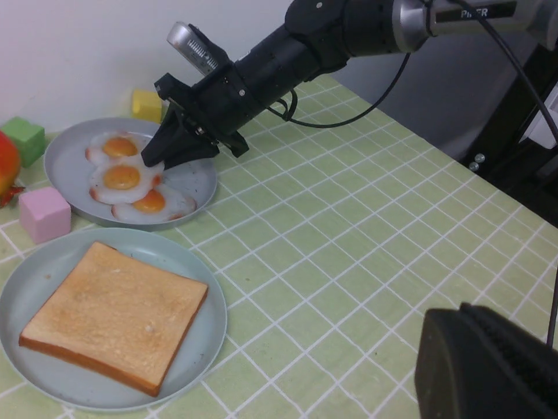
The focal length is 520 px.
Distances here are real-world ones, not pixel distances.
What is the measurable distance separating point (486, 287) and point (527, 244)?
0.443 feet

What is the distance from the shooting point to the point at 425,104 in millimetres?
1424

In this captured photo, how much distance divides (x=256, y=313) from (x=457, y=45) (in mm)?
1075

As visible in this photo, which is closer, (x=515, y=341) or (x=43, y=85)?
(x=515, y=341)

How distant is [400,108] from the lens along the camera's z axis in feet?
4.327

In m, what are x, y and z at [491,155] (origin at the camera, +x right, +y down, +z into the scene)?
(0.335, -0.085, 0.852)

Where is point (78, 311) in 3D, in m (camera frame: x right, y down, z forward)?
(-0.164, 0.084, 0.423)

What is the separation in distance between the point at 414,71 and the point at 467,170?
19.30 inches

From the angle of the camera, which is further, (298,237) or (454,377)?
(298,237)

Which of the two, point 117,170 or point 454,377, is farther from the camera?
point 117,170

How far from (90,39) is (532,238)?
61.9cm

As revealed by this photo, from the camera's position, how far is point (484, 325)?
0.107 metres

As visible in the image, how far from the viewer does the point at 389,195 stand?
72.0 centimetres

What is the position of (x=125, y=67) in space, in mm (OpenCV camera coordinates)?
(-187, -173, 636)

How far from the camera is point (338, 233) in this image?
62.7 cm

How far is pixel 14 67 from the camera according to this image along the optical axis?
0.531 metres

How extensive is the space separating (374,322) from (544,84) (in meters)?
0.464

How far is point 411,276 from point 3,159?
17.45 inches

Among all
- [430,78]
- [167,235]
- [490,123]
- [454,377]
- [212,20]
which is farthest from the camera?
[430,78]

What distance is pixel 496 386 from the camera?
91 millimetres

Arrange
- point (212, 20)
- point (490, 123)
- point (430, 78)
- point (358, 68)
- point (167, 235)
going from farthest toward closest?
point (430, 78) → point (358, 68) → point (490, 123) → point (212, 20) → point (167, 235)

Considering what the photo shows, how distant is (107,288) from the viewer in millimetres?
449

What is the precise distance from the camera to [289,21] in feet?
1.648
